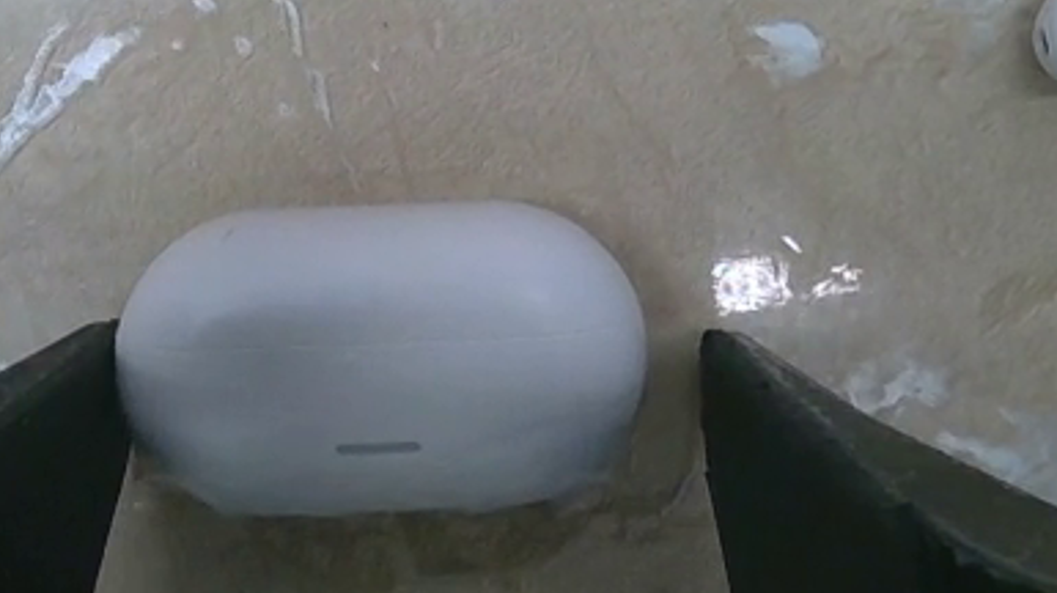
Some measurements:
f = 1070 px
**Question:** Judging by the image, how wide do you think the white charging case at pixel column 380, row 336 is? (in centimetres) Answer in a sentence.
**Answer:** The real width of the white charging case at pixel column 380, row 336 is roughly 3.8 centimetres.

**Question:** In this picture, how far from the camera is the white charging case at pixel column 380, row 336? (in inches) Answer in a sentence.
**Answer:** The camera is separated from the white charging case at pixel column 380, row 336 by 5.0 inches.

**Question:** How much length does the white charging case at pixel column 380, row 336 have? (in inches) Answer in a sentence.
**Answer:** The span of the white charging case at pixel column 380, row 336 along its longest direction is 2.6 inches.

